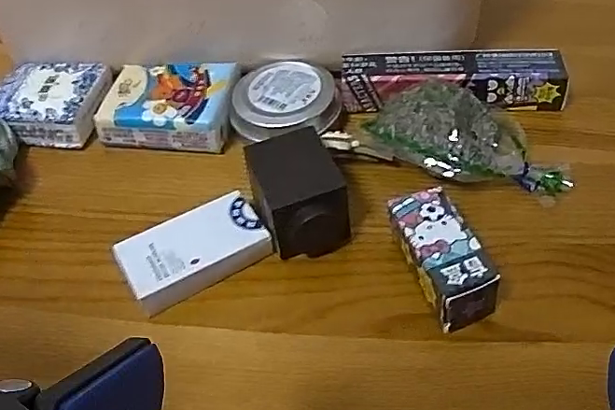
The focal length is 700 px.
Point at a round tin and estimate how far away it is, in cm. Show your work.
Pixel: (285, 100)
Opposite edges: (231, 106), (338, 91)
Span in the image = √((338 - 231)² + (106 - 91)²) = 108 px
True span ≈ 5.1 cm
Distance = focal length · true span / span in the image = 700 · 5.1 / 108 = 33.1 cm
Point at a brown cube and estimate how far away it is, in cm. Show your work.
Pixel: (300, 204)
Opposite edges: (283, 133), (319, 256)
Span in the image = √((319 - 283)² + (256 - 133)²) = 128 px
True span ≈ 5.3 cm
Distance = focal length · true span / span in the image = 700 · 5.3 / 128 = 29.0 cm
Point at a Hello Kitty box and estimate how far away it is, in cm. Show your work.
Pixel: (446, 261)
Opposite edges: (415, 193), (481, 320)
Span in the image = √((481 - 415)² + (320 - 193)²) = 143 px
True span ≈ 5.6 cm
Distance = focal length · true span / span in the image = 700 · 5.6 / 143 = 27.4 cm
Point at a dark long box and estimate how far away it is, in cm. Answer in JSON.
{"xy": [456, 77], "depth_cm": 33.0}
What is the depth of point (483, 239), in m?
0.292
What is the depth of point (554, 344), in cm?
25.6
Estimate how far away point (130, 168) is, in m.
0.322
